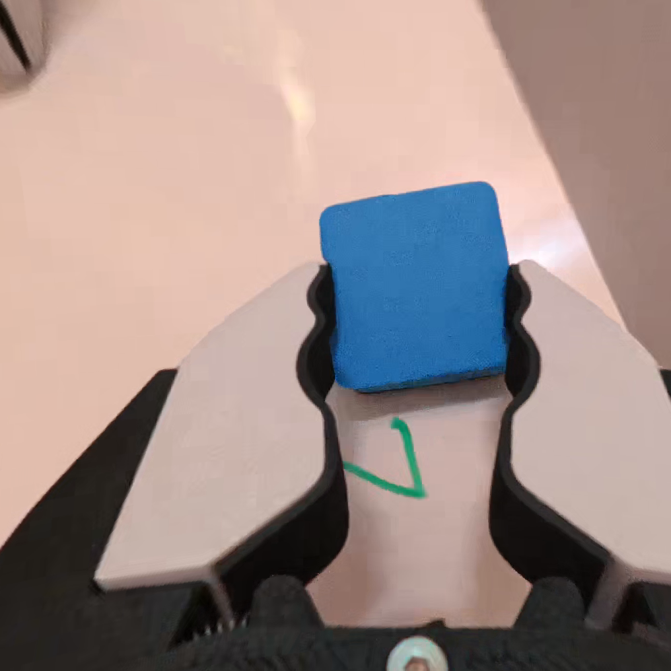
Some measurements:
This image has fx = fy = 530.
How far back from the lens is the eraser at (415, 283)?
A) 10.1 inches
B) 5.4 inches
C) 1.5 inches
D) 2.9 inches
B) 5.4 inches
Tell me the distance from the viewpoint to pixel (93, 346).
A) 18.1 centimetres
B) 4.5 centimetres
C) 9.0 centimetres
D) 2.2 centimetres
A) 18.1 centimetres
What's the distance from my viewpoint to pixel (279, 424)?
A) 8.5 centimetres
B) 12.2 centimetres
A) 8.5 centimetres
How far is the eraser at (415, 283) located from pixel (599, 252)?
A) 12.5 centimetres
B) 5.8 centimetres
B) 5.8 centimetres
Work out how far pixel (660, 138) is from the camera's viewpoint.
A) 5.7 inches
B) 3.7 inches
A) 5.7 inches
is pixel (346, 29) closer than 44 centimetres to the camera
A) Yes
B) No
A) Yes
